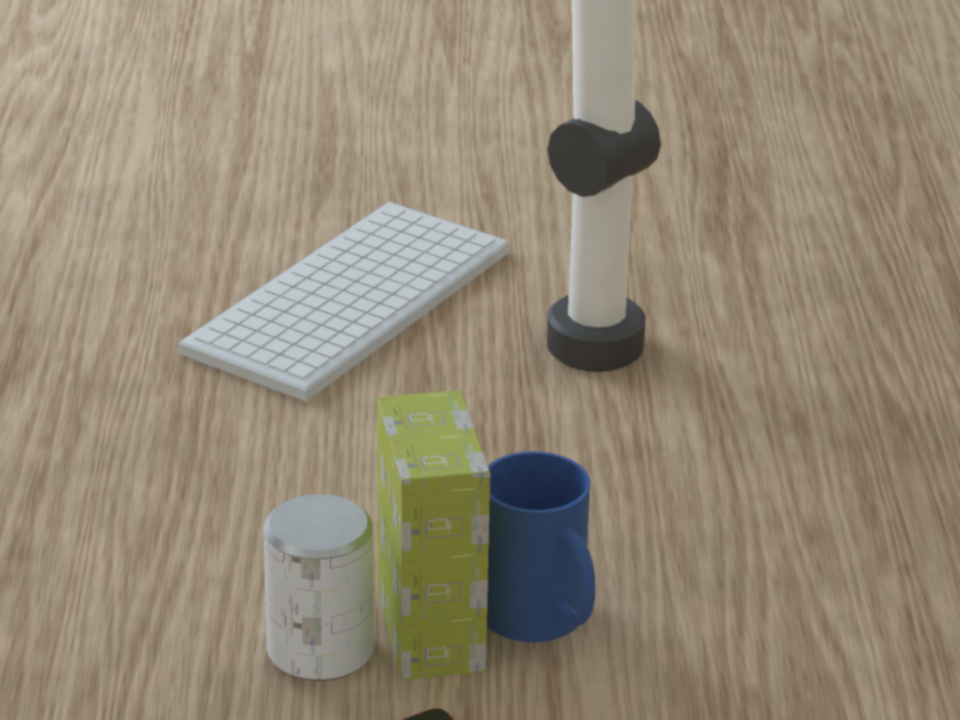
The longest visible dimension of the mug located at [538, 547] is 13 cm.
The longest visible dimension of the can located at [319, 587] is 13 cm.
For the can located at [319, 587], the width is 7 cm.
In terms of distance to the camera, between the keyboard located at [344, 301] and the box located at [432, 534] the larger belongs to the keyboard.
